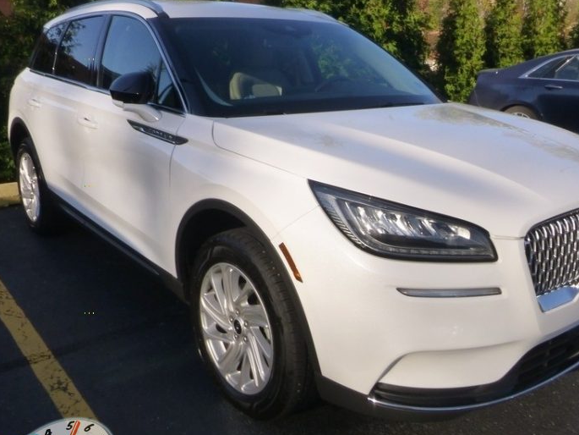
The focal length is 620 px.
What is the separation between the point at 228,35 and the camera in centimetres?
350

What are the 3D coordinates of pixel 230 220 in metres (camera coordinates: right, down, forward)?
(-0.26, 0.01, 2.78)

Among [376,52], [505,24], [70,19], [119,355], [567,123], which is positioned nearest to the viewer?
[119,355]

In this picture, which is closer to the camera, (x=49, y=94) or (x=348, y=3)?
(x=49, y=94)

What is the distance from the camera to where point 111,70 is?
3883 millimetres

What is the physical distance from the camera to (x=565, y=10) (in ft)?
48.8

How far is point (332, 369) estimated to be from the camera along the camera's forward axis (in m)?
2.27

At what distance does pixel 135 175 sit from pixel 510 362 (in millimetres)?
2150

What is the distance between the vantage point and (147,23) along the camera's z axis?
11.5 ft

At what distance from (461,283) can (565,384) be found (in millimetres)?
1369

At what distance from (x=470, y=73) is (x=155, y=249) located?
10.0 m

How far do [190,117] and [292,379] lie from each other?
4.36ft

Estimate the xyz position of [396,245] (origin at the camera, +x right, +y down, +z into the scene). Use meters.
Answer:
(0.37, 0.10, 2.14)

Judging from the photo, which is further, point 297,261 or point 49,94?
point 49,94

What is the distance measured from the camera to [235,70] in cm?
328

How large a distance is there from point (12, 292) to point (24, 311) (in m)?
0.35

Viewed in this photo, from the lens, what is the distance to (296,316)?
7.74 feet

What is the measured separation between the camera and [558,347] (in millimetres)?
2359

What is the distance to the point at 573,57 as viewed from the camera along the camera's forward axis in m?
8.03

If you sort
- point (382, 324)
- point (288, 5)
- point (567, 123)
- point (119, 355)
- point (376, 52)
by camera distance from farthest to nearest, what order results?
point (288, 5)
point (567, 123)
point (376, 52)
point (119, 355)
point (382, 324)

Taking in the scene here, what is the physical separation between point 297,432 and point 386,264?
3.41 ft

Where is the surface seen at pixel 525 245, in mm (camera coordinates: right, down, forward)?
(833, 100, 2155)

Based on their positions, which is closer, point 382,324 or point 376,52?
point 382,324
